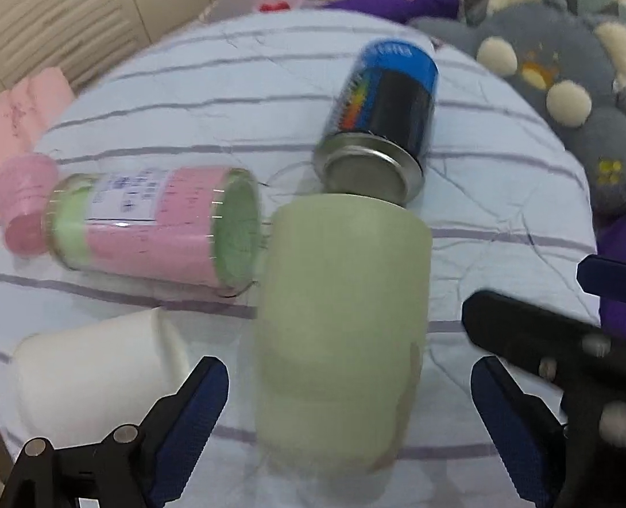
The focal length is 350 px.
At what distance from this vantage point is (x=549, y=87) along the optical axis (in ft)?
1.710

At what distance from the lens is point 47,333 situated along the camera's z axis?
203 mm

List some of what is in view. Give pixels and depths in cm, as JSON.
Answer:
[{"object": "white paper cup", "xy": [97, 376], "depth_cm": 13.0}, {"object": "striped round table", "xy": [499, 209], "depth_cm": 20.5}, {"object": "pink bottle", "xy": [142, 227], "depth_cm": 16.1}, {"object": "blue can", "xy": [383, 111], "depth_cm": 17.7}]

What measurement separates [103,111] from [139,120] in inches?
2.85

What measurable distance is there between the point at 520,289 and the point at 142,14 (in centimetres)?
201.7

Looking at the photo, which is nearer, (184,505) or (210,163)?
(184,505)

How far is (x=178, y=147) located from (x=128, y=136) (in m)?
0.068

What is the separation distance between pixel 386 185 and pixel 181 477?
170 millimetres

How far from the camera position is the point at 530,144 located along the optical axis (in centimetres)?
22.9

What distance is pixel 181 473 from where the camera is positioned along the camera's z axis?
0.073 m

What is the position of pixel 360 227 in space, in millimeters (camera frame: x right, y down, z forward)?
(17, -10, 126)

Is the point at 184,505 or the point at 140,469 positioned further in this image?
the point at 184,505

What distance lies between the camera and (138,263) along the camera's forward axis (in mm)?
171

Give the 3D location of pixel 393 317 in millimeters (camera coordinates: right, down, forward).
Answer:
(28, 22, 121)

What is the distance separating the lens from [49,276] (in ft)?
0.737

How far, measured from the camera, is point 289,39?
0.327 meters

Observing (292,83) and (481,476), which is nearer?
(481,476)

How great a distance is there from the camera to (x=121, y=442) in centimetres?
6.9
